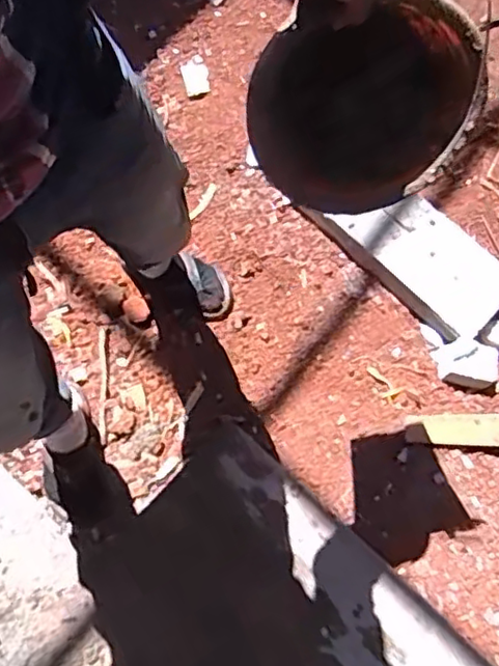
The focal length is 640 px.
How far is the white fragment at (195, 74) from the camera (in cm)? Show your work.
Opposite edges: (191, 58), (202, 97)
Real size ≈ 10.5 cm
Size in the image = √((202 - 191)² + (97 - 58)²) = 41 px
Distance = focal length × real size / size in the image = 640 × 10.5 / 41 = 163.9 cm
